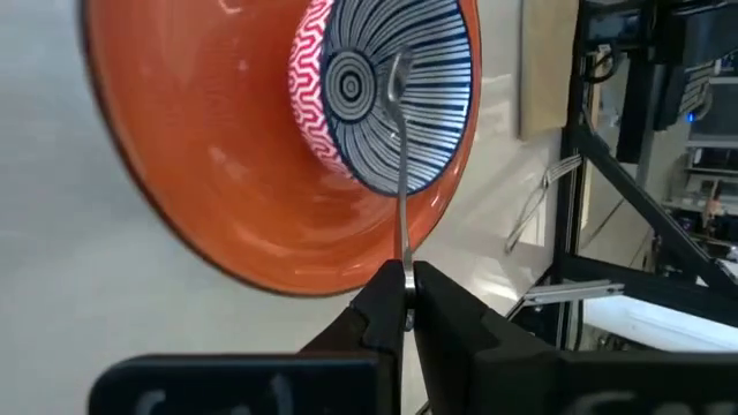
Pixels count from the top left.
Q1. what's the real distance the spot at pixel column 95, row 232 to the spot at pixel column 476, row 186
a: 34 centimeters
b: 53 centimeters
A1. a

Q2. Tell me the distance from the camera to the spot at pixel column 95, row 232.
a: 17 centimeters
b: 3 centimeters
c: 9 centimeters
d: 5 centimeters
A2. a

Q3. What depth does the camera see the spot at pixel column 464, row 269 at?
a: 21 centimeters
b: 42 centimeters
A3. b

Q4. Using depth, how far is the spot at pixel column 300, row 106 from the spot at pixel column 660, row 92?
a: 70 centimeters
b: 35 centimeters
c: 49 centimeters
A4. a

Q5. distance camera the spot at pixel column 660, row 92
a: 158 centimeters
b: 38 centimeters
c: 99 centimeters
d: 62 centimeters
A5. d

